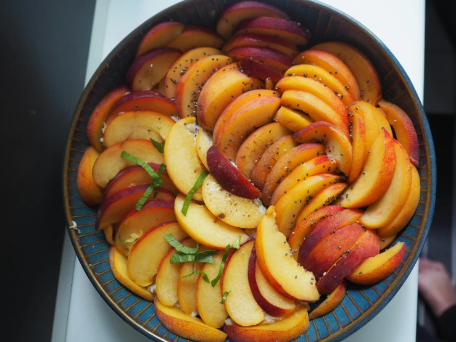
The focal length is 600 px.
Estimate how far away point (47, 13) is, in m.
0.44
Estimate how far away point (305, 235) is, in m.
0.40
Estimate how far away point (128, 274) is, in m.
0.42
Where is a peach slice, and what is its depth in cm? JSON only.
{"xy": [281, 262], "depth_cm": 39.4}
